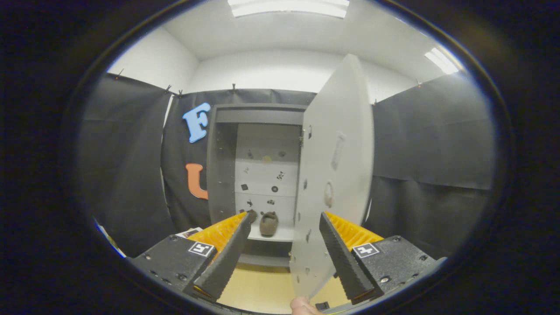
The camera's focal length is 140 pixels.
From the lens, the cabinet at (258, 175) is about 80.5 centimeters away.
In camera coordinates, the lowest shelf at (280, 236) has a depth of 57.8 centimeters.
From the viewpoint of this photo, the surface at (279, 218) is 79.2 centimeters away.
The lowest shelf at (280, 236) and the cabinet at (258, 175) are 40.2 centimeters apart.
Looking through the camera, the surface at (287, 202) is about 79.8 centimeters away.
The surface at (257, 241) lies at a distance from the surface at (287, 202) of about 37.1 centimeters.
